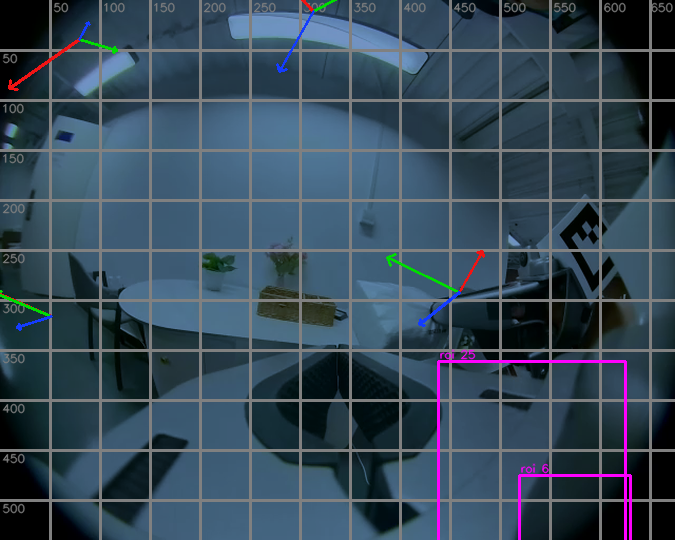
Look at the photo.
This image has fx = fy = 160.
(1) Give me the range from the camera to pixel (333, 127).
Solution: about 95.7 cm
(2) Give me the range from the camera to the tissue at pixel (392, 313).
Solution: about 14.8 cm
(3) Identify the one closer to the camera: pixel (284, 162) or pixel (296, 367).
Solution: pixel (296, 367)
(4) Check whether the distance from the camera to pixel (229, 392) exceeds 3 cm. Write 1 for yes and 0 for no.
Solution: 1
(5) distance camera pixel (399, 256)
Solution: about 111.4 cm
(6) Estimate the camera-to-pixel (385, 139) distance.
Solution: about 105.1 cm
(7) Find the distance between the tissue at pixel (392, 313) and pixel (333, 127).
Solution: about 137.0 cm
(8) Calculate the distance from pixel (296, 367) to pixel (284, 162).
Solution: about 116.3 cm
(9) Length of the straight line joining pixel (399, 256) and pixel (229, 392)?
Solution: about 118.6 cm
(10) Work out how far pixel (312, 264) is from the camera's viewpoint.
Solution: about 98.1 cm
